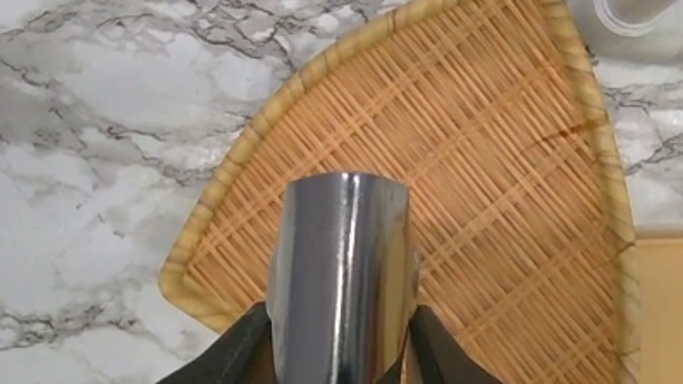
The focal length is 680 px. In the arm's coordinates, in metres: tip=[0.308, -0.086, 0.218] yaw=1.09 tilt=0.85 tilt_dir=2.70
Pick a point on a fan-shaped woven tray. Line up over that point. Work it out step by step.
Fan-shaped woven tray: at (506, 157)
Where the gripper would land: (343, 319)
Gap right in the image ≈ 0.065 m
Gap up in the image ≈ 0.052 m
Image right, in the arm's axes = (cos(yaw), sin(yaw)) = (cos(1.09), sin(1.09)) = (0.462, 0.887)
Image up, in the arm's axes = (-sin(yaw), cos(yaw)) = (-0.887, 0.462)
Move = gap right · image right + gap up · image up = 0.065 · (0.462, 0.887) + 0.052 · (-0.887, 0.462) = (-0.016, 0.082) m
New position = tip + move = (0.308, -0.086) + (-0.016, 0.082) = (0.292, -0.004) m
Distance to move = √((-0.016)² + 0.082²) = 0.084 m
Lined up before the move (within 0.02 m)? 0.084 ≥ 0.02, so no
